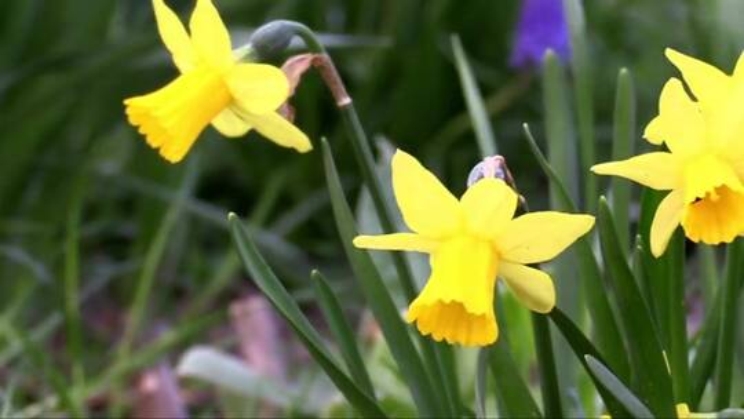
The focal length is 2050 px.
Which object, the yellow daffodil facing camera at (473,250) or the green flower stem at (376,199), has more distance to the camera?
A: the green flower stem
B: the yellow daffodil facing camera
A
camera to the flower center at (179,110) distance pls
A: 0.531 m
B: 0.305 m
A
For this photo, is the narrow strap-shaped leaf at (589,276) or the spot at pixel (493,257) closer to the camera?
A: the spot at pixel (493,257)
B: the narrow strap-shaped leaf at (589,276)
A
Tell which is farther away: the spot at pixel (624,91) or the spot at pixel (181,115).
A: the spot at pixel (624,91)
B: the spot at pixel (181,115)
A
Tell me the distance from the viewpoint to the spot at pixel (391,325).
A: 0.595 m
B: 0.886 m
C: 0.400 m
A
